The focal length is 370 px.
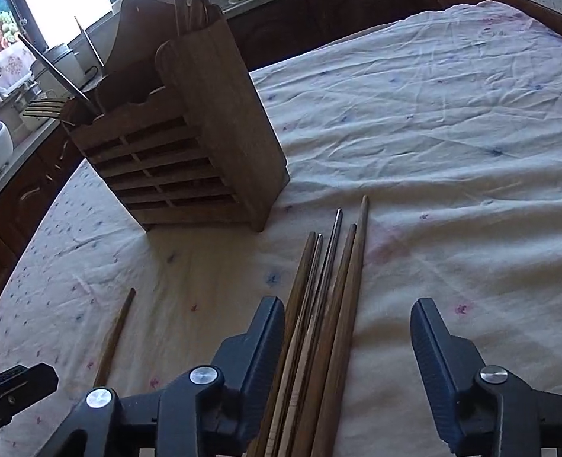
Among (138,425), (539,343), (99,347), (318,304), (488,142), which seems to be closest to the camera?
(138,425)

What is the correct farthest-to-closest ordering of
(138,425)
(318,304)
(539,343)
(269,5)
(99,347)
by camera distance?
(269,5)
(99,347)
(318,304)
(539,343)
(138,425)

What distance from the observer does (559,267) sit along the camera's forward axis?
0.135 metres

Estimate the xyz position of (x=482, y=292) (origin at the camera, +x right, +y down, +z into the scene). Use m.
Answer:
(0.092, 0.031, 0.149)

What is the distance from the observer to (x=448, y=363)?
0.253 ft

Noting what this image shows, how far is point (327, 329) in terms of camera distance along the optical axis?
172 millimetres

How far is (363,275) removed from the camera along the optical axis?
0.616ft

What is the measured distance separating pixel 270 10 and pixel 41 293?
1.133 m

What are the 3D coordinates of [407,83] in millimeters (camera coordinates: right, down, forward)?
(117, -138, 313)

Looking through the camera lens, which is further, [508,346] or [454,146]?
[454,146]

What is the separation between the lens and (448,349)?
82mm

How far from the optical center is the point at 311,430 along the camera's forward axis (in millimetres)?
140

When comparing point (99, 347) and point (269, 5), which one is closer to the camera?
point (99, 347)

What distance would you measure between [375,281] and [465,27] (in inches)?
14.70

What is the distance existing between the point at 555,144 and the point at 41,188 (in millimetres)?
1450

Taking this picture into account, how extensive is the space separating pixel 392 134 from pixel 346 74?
0.154 meters

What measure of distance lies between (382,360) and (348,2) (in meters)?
1.224

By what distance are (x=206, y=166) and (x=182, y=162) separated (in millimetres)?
21

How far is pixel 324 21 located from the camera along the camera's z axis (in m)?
1.105

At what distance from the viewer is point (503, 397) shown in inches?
2.46

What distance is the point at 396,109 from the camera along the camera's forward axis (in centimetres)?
28.8

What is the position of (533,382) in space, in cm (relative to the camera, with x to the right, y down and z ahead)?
(9.7, 6.4, 11.0)

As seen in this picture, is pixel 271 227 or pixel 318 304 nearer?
pixel 318 304
